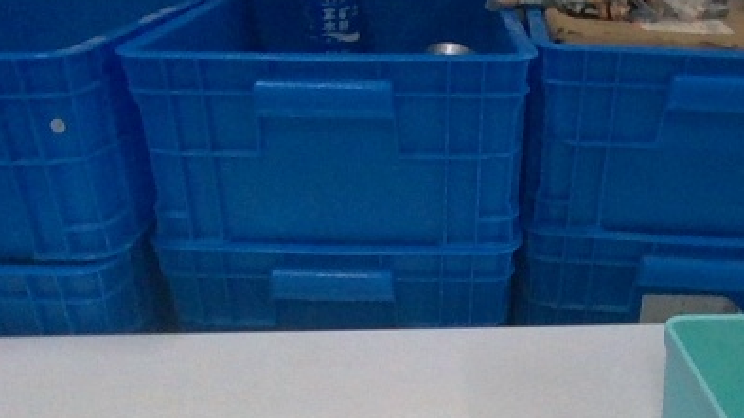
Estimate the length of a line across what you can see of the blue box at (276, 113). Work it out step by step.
Physical span: about 29.1 cm
Endpoints: (142, 112), (520, 116)
Apparent span = sqrt((520 - 142)^2 + (116 - 112)^2) = 378 px
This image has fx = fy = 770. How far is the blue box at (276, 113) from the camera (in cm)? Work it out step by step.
Distance from the camera = focal length * physical span / apparent span = 770 * 29.1 / 378 = 59.3 cm
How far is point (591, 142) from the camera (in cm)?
63.8
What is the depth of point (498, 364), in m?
0.583
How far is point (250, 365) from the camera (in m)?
0.579
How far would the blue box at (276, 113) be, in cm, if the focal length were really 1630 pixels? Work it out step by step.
Distance from the camera = focal length * physical span / apparent span = 1630 * 29.1 / 378 = 125.5 cm
